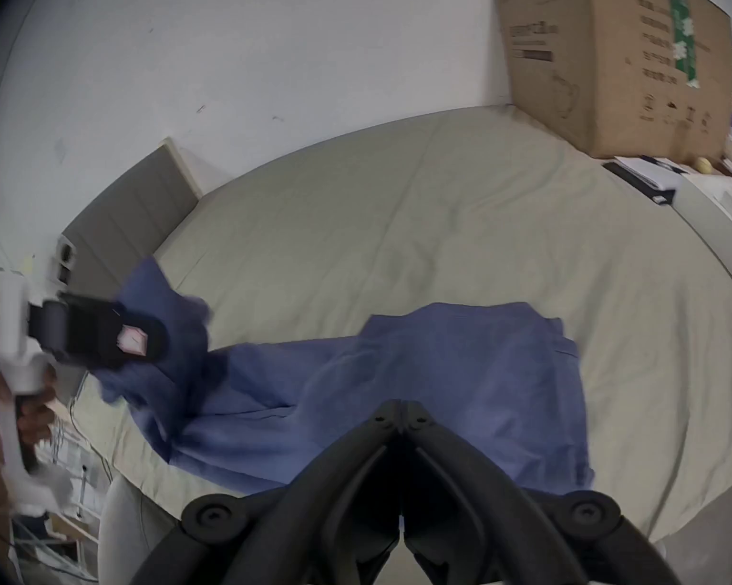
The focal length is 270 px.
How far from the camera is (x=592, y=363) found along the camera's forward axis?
17.4 centimetres

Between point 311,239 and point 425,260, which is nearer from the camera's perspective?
point 425,260

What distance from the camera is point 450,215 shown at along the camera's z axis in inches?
14.60

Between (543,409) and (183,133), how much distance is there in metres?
1.563

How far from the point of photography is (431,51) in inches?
27.38

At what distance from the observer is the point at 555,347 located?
18.5 cm

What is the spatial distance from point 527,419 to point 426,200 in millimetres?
356

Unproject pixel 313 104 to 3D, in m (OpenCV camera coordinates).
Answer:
(-0.226, -0.735, 0.896)

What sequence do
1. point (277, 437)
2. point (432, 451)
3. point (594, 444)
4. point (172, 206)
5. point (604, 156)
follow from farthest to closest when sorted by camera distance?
1. point (172, 206)
2. point (604, 156)
3. point (277, 437)
4. point (594, 444)
5. point (432, 451)

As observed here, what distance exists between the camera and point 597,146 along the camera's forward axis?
36.2cm

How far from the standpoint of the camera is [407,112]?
2.905 feet

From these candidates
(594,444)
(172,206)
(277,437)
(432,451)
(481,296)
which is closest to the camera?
(432,451)

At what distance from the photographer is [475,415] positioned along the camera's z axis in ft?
0.560

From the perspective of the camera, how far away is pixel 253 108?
0.911m

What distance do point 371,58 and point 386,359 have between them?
103.6 cm

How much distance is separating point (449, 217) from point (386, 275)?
0.134m

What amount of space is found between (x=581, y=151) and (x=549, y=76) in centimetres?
24.7

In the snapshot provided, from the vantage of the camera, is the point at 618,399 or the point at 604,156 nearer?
the point at 618,399

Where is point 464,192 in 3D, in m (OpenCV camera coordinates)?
(0.156, -0.163, 0.400)

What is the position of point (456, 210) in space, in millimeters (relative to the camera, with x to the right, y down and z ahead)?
(132, -123, 375)

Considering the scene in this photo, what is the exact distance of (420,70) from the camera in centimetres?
75.6

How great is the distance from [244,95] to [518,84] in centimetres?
105.0

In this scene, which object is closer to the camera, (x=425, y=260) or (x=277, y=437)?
(x=277, y=437)
